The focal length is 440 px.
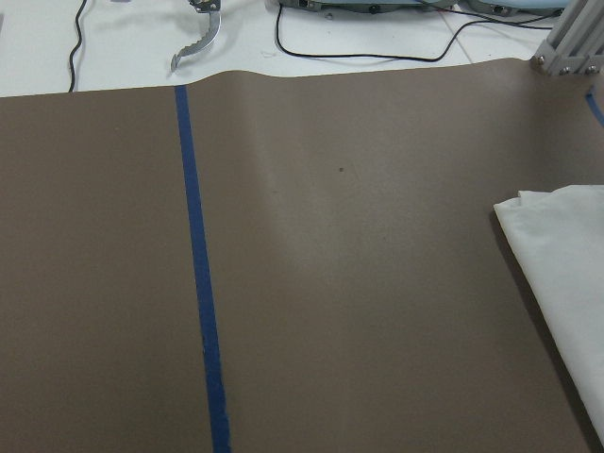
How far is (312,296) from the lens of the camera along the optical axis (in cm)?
30.0

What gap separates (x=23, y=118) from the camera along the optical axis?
35.8cm

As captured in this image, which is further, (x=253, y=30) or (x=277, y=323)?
(x=253, y=30)

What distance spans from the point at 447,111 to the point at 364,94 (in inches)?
3.14

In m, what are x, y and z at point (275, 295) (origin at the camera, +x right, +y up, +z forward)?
(-0.019, -0.045, 0.298)

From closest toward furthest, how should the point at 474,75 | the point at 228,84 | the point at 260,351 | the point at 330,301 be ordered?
the point at 260,351, the point at 330,301, the point at 228,84, the point at 474,75

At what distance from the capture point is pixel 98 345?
0.882 ft

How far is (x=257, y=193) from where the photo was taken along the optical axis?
0.341 meters

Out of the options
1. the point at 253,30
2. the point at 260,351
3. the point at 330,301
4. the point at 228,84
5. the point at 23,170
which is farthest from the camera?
the point at 253,30

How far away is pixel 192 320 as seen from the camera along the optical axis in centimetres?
28.3

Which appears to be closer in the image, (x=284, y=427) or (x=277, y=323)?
(x=284, y=427)

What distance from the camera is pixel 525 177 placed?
0.379 meters

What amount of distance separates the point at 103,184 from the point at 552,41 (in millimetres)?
443

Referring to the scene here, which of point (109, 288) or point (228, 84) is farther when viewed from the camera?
point (228, 84)

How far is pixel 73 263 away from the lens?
296 mm

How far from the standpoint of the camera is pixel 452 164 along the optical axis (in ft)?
1.242

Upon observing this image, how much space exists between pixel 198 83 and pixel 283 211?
158mm

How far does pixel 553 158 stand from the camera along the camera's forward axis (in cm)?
39.6

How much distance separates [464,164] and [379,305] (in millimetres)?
160

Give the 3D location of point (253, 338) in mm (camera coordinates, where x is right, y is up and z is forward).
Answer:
(-31, -70, 281)

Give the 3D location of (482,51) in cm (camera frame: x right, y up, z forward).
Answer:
(26.8, 26.4, 65.2)

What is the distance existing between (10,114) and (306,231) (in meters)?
0.262
